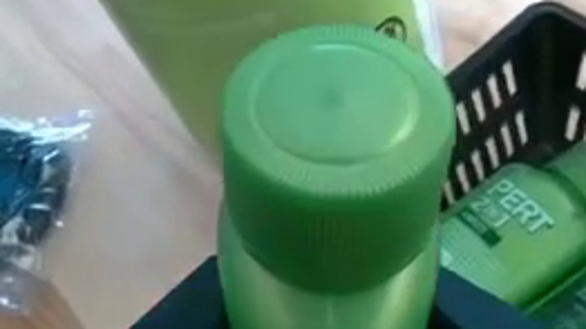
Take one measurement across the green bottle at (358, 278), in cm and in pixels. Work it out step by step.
Actual size ≈ 2.3 cm
Opposite edges: (219, 275), (436, 281)
Apparent size = √((436 − 219)² + (281 − 275)²) = 217 px
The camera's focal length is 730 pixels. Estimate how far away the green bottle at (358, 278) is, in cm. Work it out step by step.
Distance = focal length × actual size ÷ apparent size = 730 × 2.3 ÷ 217 = 7.7 cm
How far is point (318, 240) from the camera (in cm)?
6.5
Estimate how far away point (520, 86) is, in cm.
23.1
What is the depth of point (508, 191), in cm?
20.7
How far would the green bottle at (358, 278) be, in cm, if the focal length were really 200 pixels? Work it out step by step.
Distance = focal length × actual size ÷ apparent size = 200 × 2.3 ÷ 217 = 2.1 cm
